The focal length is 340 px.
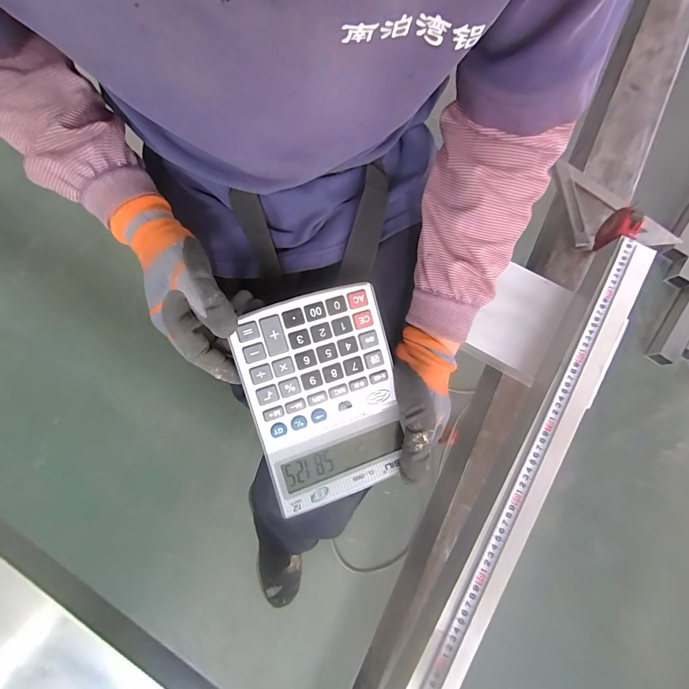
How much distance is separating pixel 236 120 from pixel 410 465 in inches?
12.70

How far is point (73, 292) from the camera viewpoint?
106.7cm

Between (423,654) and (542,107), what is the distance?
558mm

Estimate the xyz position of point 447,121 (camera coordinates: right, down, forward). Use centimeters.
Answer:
(9.5, -20.8, 31.0)

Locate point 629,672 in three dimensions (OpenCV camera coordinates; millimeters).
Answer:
(752, 864, 960)

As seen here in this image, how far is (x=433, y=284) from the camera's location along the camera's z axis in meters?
0.335

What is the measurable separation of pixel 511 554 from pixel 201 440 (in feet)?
2.794

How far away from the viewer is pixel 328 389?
0.338 meters

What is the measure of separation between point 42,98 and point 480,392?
25.15 inches

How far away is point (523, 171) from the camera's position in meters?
0.283

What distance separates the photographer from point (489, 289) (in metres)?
0.329

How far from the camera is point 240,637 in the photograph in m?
0.851

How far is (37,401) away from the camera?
3.296 ft

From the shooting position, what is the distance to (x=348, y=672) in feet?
2.810

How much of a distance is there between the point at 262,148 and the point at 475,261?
20.6 cm

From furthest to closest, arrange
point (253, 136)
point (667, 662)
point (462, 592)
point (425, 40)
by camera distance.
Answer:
1. point (667, 662)
2. point (462, 592)
3. point (253, 136)
4. point (425, 40)

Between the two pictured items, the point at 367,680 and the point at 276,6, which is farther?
the point at 367,680

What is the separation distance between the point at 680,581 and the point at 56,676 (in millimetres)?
1466

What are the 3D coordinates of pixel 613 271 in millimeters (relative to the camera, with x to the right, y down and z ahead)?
(369, -102, 472)

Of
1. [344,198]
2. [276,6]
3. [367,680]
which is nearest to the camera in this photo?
[276,6]

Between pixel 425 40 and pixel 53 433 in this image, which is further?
pixel 53 433

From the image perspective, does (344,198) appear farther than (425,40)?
Yes

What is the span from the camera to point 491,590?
15.95 inches
